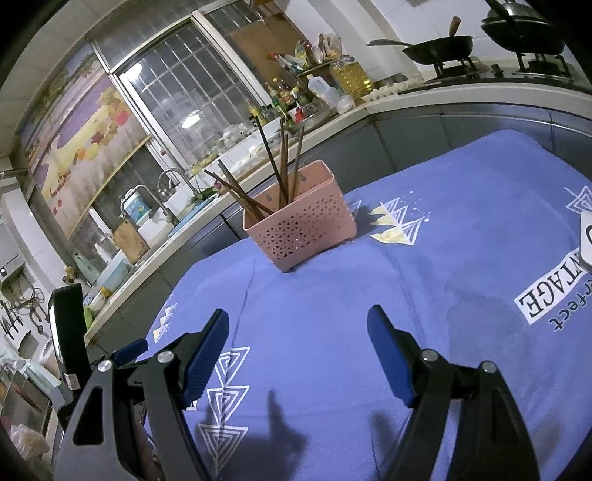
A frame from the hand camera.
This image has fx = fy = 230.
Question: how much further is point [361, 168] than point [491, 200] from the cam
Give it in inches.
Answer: 26.5 inches

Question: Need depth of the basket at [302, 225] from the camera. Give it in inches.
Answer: 14.0 inches

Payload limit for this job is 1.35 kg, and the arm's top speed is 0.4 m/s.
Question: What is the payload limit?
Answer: The payload limit is 1.35 kg.

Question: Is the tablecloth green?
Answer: No, it's blue.

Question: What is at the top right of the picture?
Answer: Dark frying pans are sitting on a stove there.

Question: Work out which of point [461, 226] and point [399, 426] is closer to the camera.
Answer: point [399, 426]

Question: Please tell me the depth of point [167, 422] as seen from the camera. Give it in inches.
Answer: 1.7 inches

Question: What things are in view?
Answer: Basket, chopsticks, table, pans, stove, bottles, faucet, window, gripper

